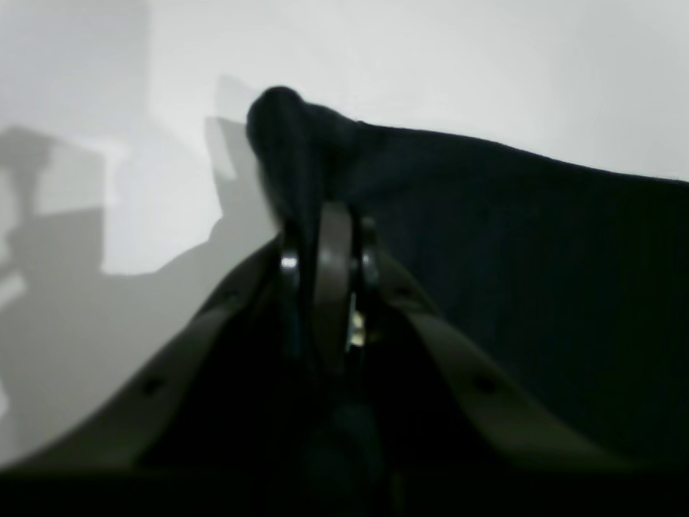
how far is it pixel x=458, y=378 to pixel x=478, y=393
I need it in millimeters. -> 4 millimeters
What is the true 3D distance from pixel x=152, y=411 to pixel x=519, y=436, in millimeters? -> 53 millimeters
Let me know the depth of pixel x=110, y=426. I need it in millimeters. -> 53 millimeters
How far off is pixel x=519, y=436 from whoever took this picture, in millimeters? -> 55 millimeters
